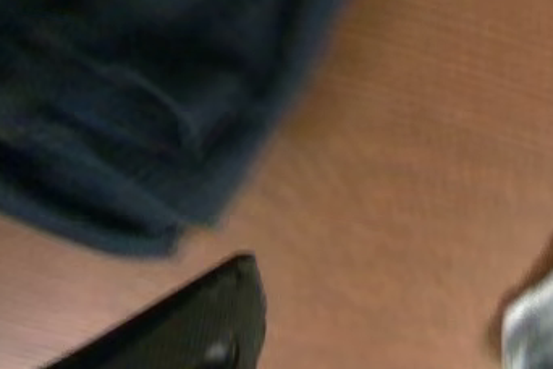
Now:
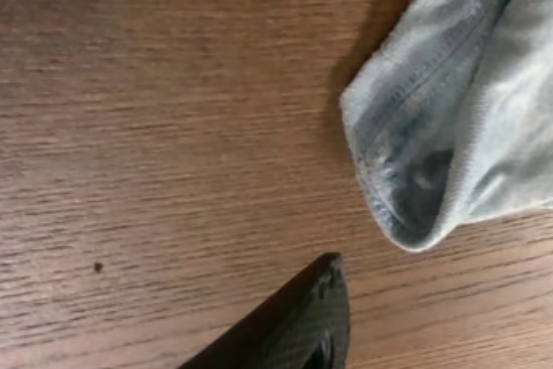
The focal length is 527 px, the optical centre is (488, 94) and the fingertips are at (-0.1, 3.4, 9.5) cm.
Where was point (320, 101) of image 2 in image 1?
[493, 307]
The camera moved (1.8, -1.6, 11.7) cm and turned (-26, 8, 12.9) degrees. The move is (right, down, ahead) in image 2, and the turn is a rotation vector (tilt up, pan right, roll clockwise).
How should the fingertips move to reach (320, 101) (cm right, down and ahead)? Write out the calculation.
Same point in image 1: (493, 307)
Lens distortion: small
Without the rotation = (493, 307) rotated by (26, -8, -12.9) degrees = (439, 61)
Shift in x = 439 - 320 = 119 px
Pixels from centre = 439 - 488 = -49 px
Depth = (focal length * move right - pixels from centre * move ahead) / shift = (527 * 1.8 - (-49) * 11.7) / 119 = (948.6 - (-573.3)) / 119 = 1521.9 / 119 = 12.8 cm
Right of the camera = (x - centre x) * depth / focal length = (320 - 488) * 12.8 / 527 = -4.1 cm
Down from the camera = (y - centre y) * depth / focal length = (101 - 94) * 12.8 / 527 = 0.2 cm
From the fingertips = (right, down, depth) - fingertips = (-4.1, 0.2, 12.8) - (-0.1, 3.4, 9.5) = (-4.0, -3.2, 3.3) cm
If I closed now, would that point be between the fingertips? no
